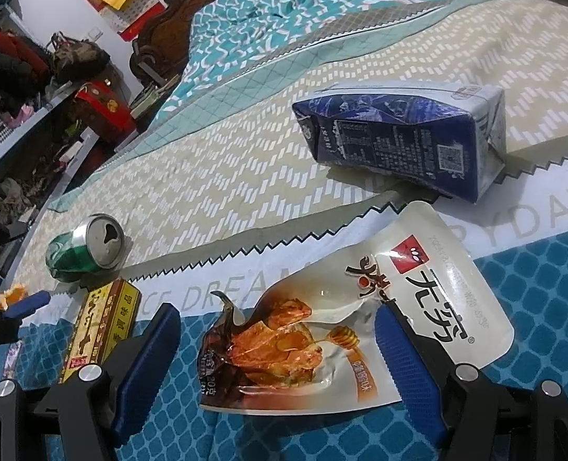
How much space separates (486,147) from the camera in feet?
0.39

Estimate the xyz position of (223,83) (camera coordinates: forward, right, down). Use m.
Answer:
(0.511, -0.104, -0.256)

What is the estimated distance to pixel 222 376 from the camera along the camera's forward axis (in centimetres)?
11.7

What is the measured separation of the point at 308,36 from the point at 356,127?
39.0 centimetres

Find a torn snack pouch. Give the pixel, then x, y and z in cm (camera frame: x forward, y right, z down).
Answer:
(354, 312), at (12.4, 2.8, 3.3)

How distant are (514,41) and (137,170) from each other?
0.55m

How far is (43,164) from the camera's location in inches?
53.19

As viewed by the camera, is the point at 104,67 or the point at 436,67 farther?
the point at 104,67

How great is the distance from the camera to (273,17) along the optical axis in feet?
3.61

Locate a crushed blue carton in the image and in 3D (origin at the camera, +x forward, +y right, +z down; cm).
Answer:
[407,134], at (13.5, 5.6, -4.4)

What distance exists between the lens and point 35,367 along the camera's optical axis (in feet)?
0.84

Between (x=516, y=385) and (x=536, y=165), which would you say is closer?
(x=516, y=385)

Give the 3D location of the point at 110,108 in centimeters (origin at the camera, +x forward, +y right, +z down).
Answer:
(175.3, -111.7, -79.3)

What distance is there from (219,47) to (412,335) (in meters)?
1.12

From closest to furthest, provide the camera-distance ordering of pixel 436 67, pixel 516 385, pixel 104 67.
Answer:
pixel 516 385
pixel 436 67
pixel 104 67

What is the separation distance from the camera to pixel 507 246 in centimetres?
11.7

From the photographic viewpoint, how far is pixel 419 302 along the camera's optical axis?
0.12 meters

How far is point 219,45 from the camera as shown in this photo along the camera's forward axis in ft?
3.23

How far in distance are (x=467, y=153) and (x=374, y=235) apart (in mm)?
57
